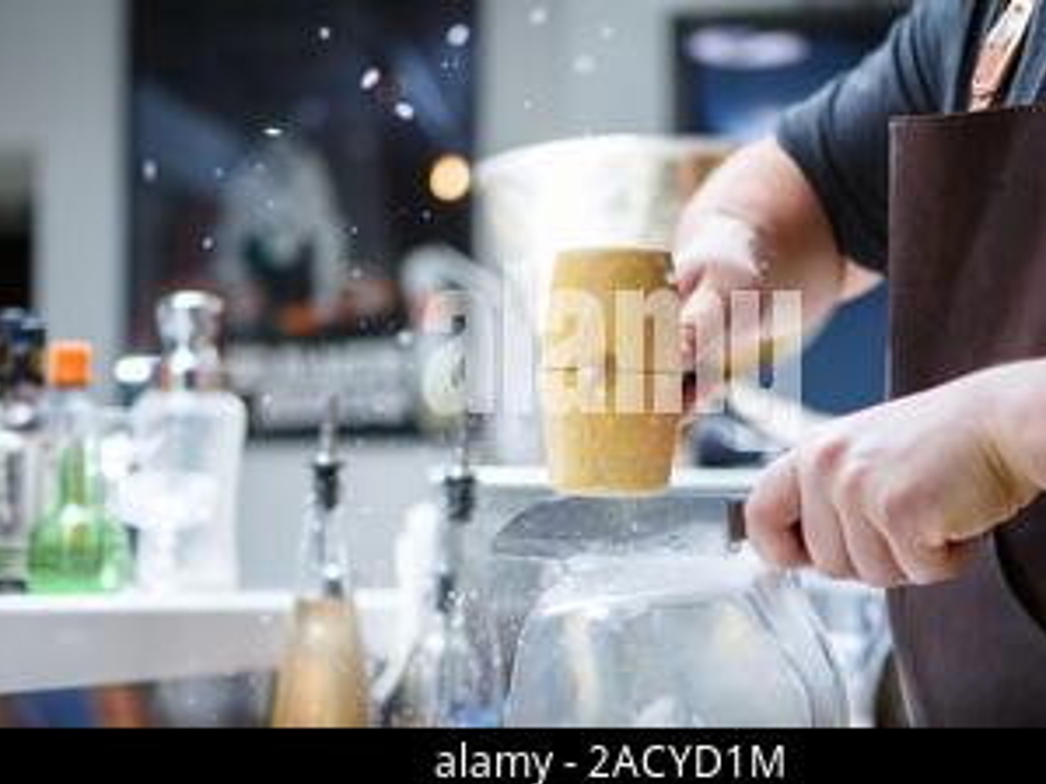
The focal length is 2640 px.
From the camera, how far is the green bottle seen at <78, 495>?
206 centimeters.
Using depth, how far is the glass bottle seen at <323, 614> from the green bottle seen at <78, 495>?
34 centimeters.
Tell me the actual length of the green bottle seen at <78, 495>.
19 centimeters.
